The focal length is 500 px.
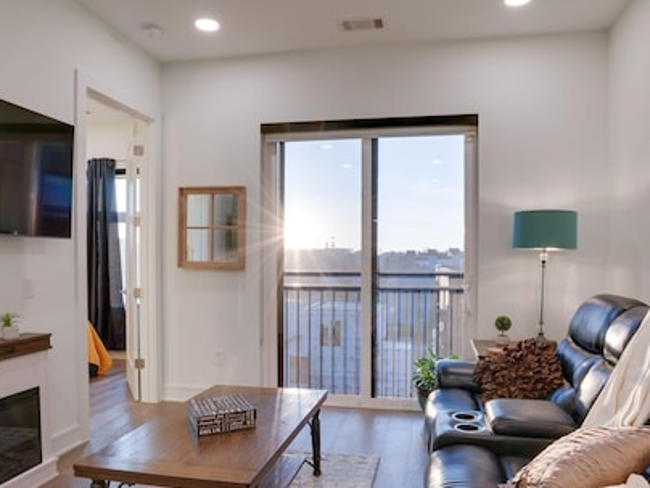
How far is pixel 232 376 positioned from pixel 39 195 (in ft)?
6.89

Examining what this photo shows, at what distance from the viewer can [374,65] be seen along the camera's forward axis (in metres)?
4.02

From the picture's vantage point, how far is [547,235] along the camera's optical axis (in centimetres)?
322

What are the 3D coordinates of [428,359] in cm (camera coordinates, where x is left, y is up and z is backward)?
(-80, -90, -378)

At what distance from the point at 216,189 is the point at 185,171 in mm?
330

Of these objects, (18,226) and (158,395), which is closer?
(18,226)

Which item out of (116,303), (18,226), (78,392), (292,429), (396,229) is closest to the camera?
(292,429)

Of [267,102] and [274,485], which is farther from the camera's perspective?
[267,102]

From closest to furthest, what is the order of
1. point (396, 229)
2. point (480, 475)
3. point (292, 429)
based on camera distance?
1. point (480, 475)
2. point (292, 429)
3. point (396, 229)

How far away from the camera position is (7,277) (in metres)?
2.82

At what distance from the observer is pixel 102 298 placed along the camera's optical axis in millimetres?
5920

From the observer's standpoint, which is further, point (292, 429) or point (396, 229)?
point (396, 229)

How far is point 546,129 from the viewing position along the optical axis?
3729 mm

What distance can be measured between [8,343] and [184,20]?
242 cm

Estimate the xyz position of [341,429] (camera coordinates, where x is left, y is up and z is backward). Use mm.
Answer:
(-127, -1358, -3583)

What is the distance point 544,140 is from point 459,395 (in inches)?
84.3

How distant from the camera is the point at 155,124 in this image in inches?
170

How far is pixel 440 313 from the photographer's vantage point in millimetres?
4120

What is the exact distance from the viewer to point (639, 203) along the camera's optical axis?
9.98 feet

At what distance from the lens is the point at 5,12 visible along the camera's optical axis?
2850mm

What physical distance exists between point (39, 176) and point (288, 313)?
222cm

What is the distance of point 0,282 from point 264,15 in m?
2.37

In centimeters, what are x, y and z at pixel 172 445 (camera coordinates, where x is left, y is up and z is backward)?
(62, -83, -203)
